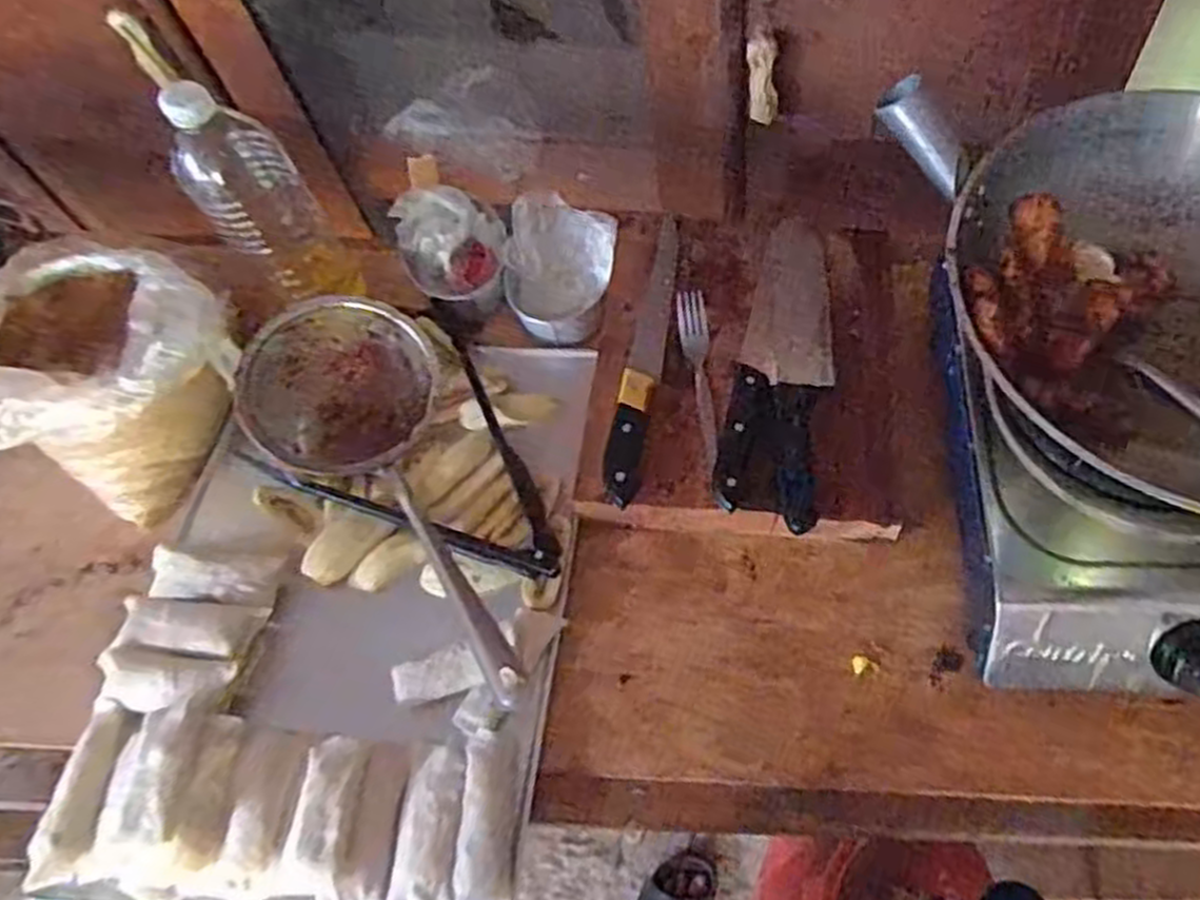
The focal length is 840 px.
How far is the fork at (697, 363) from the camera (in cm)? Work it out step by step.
Edge pixels: (691, 289), (713, 492)
Physical size ≈ 17.1 cm
Apparent size = √((713 - 691)² + (492 - 289)²) = 204 px
Distance from the camera = focal length × physical size / apparent size = 840 × 17.1 / 204 = 70.4 cm
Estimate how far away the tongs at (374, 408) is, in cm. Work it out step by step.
Edge pixels: (237, 404), (555, 531)
Physical size ≈ 29.5 cm
Apparent size = √((555 - 237)² + (531 - 404)²) = 342 px
Distance from the camera = focal length × physical size / apparent size = 840 × 29.5 / 342 = 72.5 cm
